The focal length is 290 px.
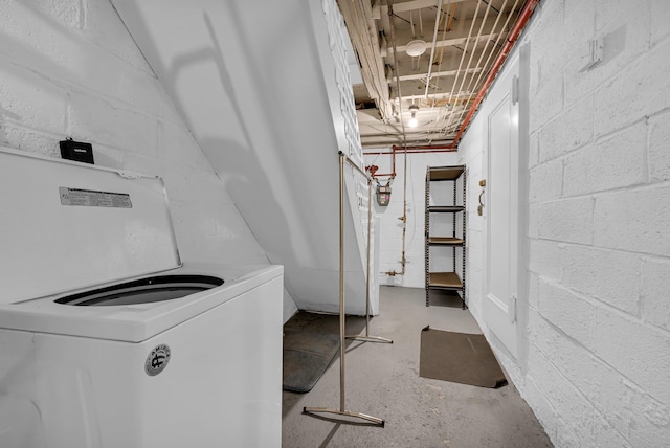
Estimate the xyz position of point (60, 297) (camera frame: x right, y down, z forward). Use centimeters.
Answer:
(-60, 16, 64)

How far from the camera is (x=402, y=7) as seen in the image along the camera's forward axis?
1511mm

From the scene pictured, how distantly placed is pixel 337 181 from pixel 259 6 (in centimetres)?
83

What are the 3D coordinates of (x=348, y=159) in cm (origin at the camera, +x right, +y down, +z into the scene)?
(7, -33, 150)

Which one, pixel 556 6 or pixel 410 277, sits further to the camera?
pixel 410 277

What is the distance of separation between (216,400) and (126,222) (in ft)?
2.03

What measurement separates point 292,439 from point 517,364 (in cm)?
126

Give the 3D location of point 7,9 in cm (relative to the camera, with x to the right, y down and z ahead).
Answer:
(-88, -57, 79)

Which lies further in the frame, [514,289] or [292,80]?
[514,289]

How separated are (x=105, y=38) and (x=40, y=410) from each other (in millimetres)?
1179

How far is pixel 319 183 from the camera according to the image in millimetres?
1638

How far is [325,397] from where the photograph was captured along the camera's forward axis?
1593 millimetres

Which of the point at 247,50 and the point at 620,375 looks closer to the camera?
the point at 620,375

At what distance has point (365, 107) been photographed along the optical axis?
113 inches

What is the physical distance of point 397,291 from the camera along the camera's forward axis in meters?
3.87

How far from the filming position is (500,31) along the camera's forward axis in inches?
64.1

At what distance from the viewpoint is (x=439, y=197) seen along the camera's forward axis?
12.9ft

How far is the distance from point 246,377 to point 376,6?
5.61ft

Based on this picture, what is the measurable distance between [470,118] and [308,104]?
224 centimetres

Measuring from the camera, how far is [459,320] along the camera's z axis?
279 cm

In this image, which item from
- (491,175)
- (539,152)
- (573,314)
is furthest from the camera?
(491,175)

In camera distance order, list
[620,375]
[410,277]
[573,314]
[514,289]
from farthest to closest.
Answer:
[410,277], [514,289], [573,314], [620,375]

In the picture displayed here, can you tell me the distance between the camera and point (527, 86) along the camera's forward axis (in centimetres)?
153
